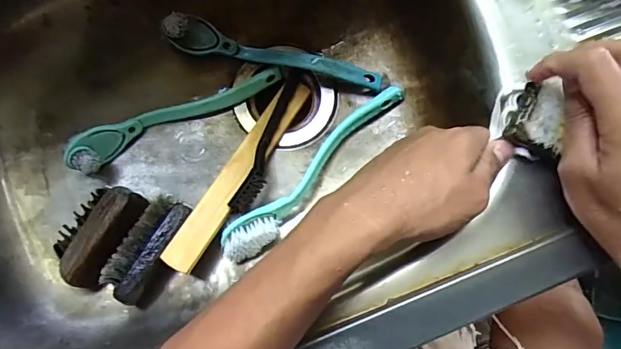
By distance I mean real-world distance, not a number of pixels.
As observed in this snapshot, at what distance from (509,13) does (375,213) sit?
0.209 meters

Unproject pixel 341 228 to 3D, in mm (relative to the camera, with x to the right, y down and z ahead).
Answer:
(18, 31, 235)

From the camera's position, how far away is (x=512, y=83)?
12.54 inches

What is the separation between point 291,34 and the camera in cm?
45.0

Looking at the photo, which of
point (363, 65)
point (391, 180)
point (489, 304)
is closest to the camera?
point (391, 180)

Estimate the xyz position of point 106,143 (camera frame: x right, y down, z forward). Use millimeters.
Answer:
(-202, -31, 406)

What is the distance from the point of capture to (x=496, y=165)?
0.952 ft

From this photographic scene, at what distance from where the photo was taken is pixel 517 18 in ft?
1.059

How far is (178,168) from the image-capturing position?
1.396 ft

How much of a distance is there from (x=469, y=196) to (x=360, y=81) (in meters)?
0.196

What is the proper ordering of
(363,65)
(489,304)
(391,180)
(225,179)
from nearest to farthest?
(391,180), (489,304), (225,179), (363,65)

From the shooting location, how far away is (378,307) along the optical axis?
286 mm

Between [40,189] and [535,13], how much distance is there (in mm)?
474

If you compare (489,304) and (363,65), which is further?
(363,65)

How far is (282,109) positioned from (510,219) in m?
0.239

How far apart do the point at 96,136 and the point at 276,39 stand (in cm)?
21.2

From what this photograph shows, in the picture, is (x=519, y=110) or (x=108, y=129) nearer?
(x=519, y=110)

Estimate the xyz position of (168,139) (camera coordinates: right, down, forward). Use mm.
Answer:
(-149, -36, 429)

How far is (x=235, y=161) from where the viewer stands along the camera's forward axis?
0.409 metres

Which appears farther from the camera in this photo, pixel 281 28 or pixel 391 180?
pixel 281 28

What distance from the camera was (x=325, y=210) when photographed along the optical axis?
0.251 meters

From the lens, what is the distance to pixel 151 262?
377mm
